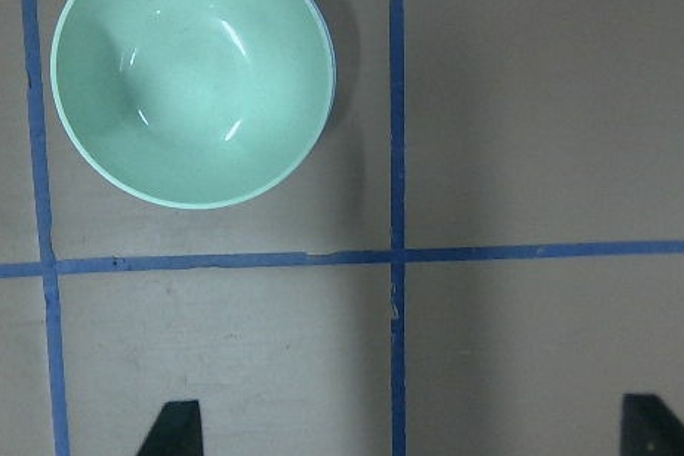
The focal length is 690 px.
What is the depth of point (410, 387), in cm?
49.8
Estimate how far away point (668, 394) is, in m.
0.51
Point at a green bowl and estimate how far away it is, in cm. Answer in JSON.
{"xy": [193, 67], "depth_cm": 44.9}
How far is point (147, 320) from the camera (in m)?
0.48
